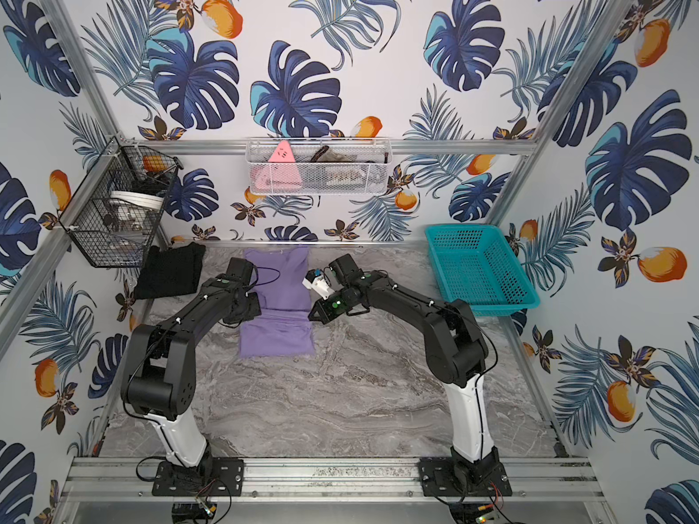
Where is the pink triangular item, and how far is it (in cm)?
(281, 170), 94.3 cm
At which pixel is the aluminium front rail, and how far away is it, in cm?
(89, 480), 77.3 cm
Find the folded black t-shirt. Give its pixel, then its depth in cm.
(173, 271), 111.8 cm
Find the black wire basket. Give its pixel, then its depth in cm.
(113, 219), 95.0 cm
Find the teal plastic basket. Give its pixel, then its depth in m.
(478, 269), 1.168 m
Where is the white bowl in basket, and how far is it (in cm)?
(144, 203), 81.3 cm
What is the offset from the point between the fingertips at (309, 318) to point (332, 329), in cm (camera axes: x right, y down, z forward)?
7.0, 4.0, 5.5
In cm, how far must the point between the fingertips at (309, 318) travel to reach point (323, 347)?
9.8
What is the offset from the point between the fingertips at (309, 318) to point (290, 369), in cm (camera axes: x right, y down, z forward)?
-5.4, 14.1, -2.8
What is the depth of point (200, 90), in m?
0.850
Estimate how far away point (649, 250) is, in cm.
64.6
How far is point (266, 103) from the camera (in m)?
0.877
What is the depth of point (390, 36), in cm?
76.4
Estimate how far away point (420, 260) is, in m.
1.204
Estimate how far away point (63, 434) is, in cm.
74.4
